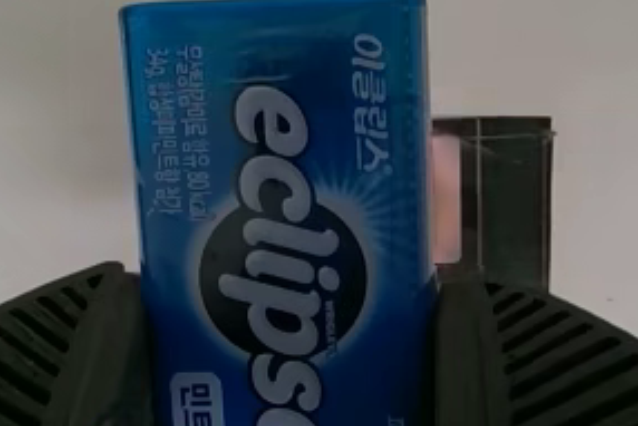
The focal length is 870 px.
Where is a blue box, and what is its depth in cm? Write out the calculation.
Location: (277, 108)
Edge pixels: (144, 293), (431, 279)
Size in pixels = √((431 - 144)² + (293 - 279)²) = 287 px
Actual size ≈ 3.7 cm
Distance = focal length × actual size / size in pixels = 870 × 3.7 / 287 = 11.2 cm
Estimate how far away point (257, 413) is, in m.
0.114
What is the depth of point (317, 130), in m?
0.110
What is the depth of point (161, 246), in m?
0.112
